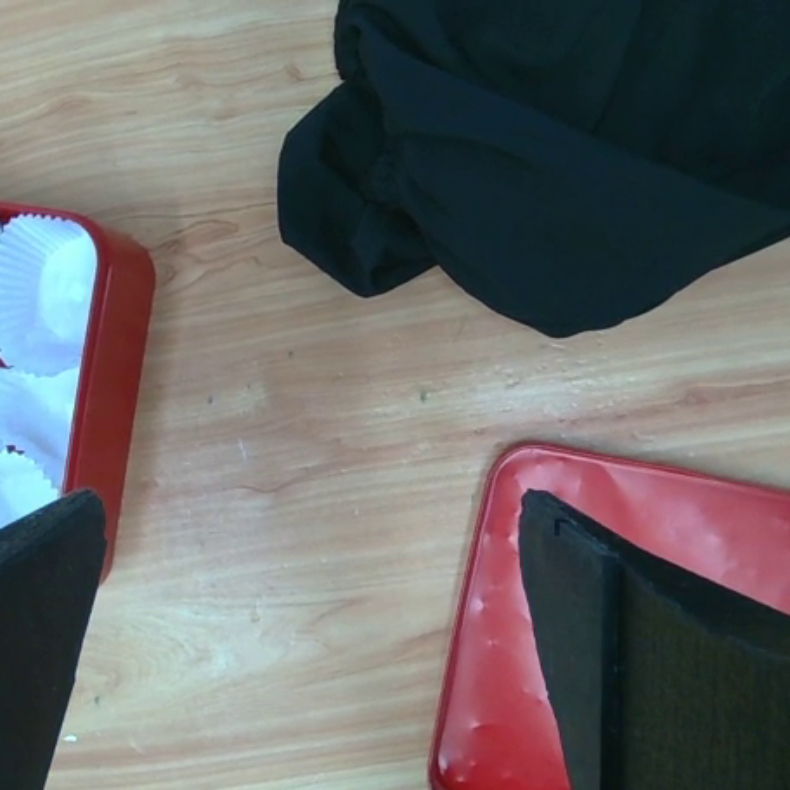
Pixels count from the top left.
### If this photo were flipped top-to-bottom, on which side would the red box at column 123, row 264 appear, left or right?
left

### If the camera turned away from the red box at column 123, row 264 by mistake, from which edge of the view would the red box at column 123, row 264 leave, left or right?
left

